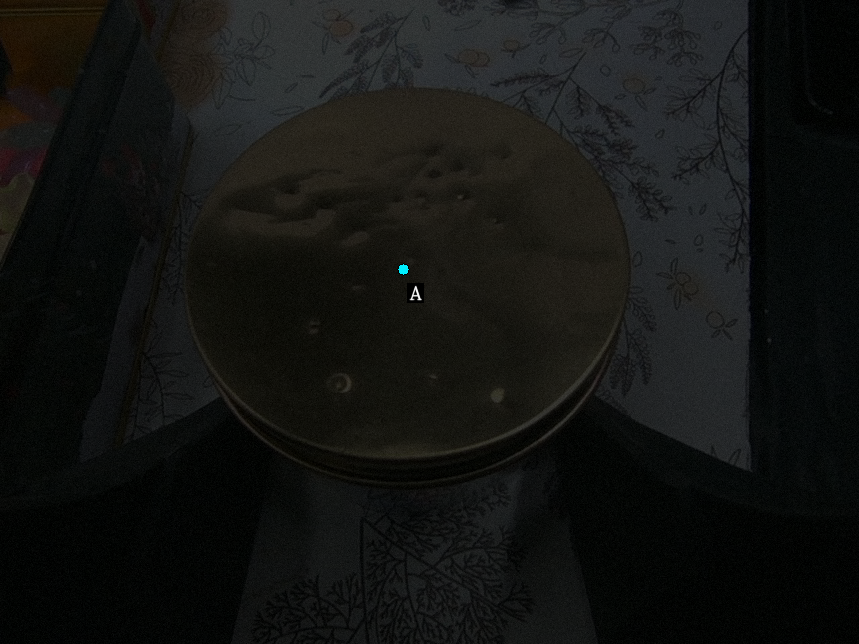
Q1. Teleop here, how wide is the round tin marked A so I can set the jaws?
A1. 7.9 centimetres.

